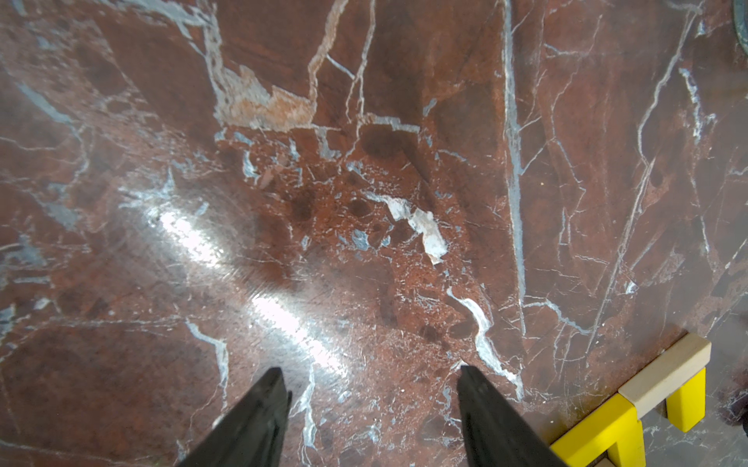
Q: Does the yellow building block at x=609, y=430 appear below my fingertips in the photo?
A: Yes.
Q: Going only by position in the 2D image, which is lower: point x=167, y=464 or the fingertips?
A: Point x=167, y=464.
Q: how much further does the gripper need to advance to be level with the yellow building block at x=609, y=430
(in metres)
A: 0.068 metres.
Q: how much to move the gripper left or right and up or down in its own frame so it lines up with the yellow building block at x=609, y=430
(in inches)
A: 8.1 inches to the right; 6.3 inches down.
